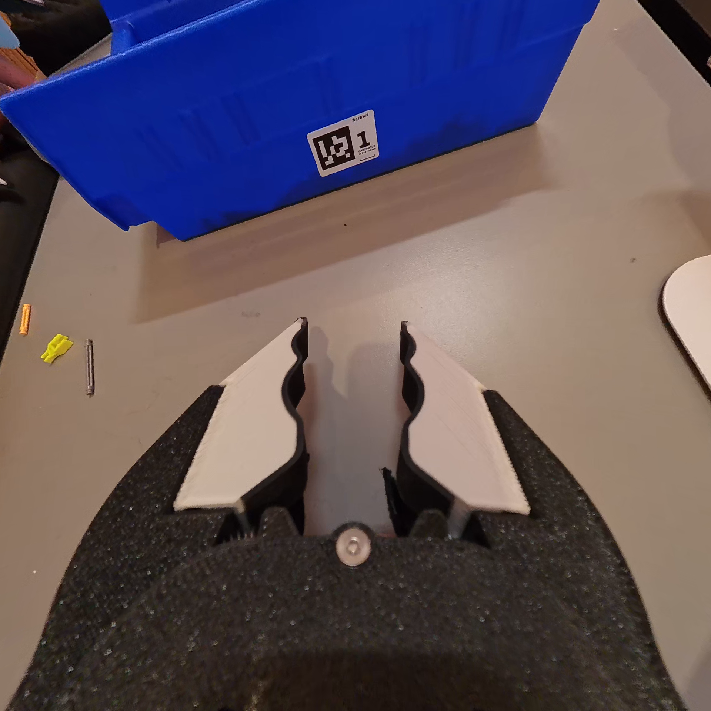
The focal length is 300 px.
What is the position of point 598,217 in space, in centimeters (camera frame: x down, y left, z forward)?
(-7.9, -14.0, 17.2)

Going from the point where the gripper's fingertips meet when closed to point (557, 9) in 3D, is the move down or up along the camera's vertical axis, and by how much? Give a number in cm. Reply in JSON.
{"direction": "up", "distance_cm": 14.9}

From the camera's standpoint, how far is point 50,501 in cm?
17.3

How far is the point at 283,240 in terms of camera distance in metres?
0.208

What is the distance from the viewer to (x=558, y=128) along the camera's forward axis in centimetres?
19.7

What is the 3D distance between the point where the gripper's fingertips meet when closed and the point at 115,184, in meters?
0.160

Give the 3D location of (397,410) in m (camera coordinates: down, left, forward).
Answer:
(0.029, -0.022, 0.157)

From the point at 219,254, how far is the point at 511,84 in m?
0.209

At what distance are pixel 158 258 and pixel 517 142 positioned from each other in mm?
266

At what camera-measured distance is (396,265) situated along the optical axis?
186mm

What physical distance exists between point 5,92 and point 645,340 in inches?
21.26

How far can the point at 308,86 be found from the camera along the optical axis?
146 mm

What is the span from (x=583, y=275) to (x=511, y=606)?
0.175 meters

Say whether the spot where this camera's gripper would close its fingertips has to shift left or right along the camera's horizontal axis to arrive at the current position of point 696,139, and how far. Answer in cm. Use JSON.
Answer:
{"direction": "right", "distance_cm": 20.1}

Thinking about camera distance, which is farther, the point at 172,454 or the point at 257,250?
the point at 257,250

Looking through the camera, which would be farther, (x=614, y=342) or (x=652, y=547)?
(x=614, y=342)

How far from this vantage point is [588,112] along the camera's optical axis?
0.197 m

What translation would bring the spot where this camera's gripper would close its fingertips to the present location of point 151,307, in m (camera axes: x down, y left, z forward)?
(-0.019, 0.143, 0.056)

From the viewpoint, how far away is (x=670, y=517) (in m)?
0.123

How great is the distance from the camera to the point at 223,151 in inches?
6.56

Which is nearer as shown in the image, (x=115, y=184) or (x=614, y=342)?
(x=614, y=342)

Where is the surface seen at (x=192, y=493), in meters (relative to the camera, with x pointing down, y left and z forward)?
(0.029, 0.035, 0.063)

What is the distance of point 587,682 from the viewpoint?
3.8cm

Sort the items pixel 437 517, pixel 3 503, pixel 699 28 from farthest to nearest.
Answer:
pixel 699 28, pixel 3 503, pixel 437 517

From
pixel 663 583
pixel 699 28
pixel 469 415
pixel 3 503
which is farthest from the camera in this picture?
pixel 699 28

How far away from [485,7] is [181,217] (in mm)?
199

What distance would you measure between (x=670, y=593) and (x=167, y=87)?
29.4cm
